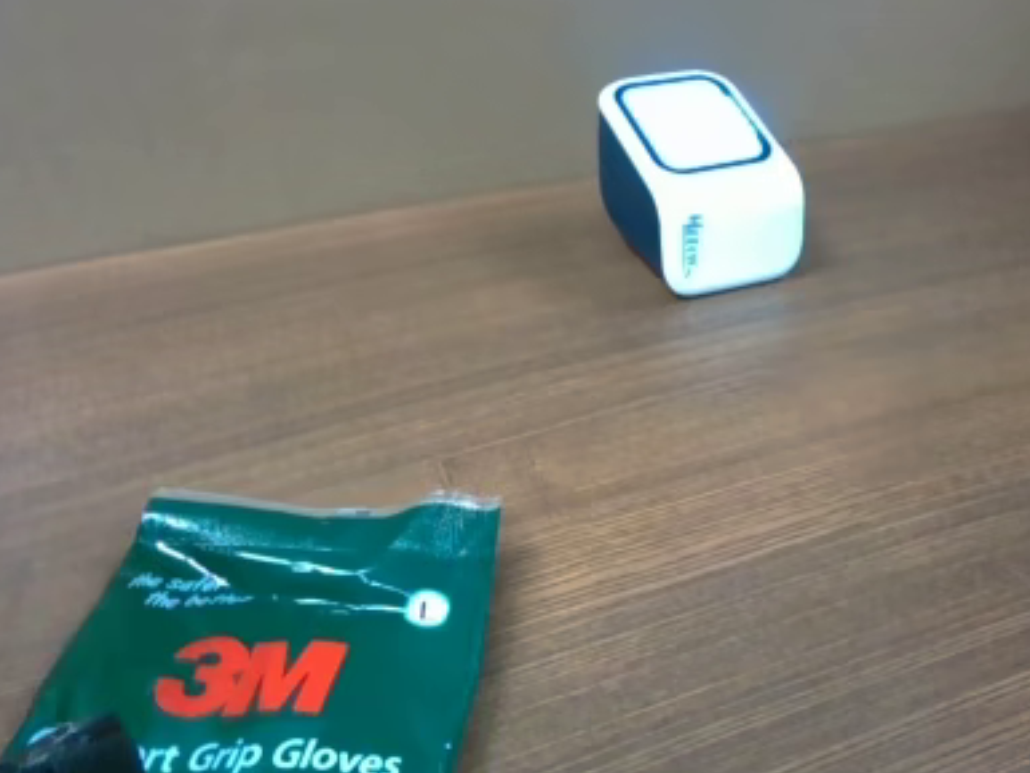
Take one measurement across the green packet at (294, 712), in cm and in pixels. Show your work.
Actual size ≈ 13.5 cm
Edge pixels: (33, 710), (467, 714)
Size in pixels = √((467 − 33)² + (714 − 710)²) = 434 px
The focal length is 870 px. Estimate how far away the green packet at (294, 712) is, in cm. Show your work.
Depth = focal length × actual size / size in pixels = 870 × 13.5 / 434 = 27.1 cm
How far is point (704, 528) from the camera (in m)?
0.341
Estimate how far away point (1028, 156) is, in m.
0.646
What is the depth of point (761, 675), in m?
0.286
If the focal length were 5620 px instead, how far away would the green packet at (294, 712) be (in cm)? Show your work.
Depth = focal length × actual size / size in pixels = 5620 × 13.5 / 434 = 174.8 cm
